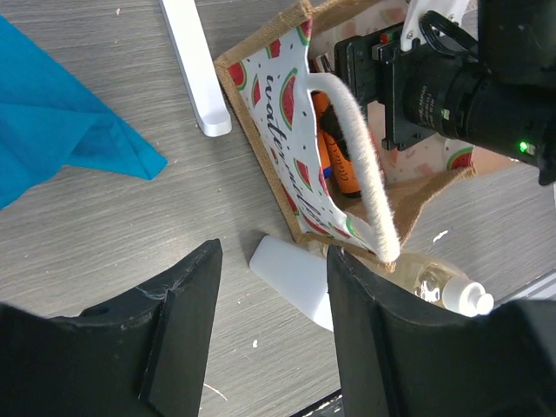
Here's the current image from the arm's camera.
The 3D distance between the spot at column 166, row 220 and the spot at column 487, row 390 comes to 0.34 m.
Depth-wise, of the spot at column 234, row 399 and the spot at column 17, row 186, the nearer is the spot at column 17, row 186.
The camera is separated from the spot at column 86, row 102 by 0.31 m.
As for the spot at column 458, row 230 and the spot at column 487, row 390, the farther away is the spot at column 458, row 230.
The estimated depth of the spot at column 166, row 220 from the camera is 0.35 m.
